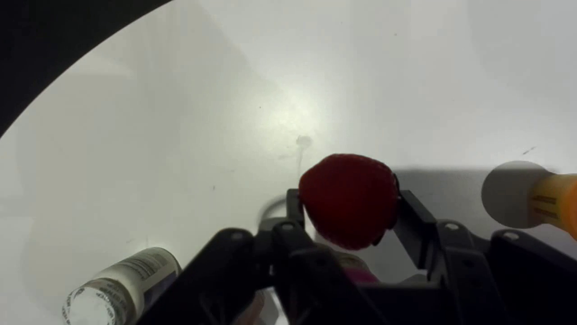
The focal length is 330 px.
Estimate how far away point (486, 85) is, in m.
0.257
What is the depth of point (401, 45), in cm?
26.6
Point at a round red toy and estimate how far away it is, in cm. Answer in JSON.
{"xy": [347, 199], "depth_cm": 14.5}
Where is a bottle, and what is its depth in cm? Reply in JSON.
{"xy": [140, 276], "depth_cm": 25.1}
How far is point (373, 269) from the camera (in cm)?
27.7
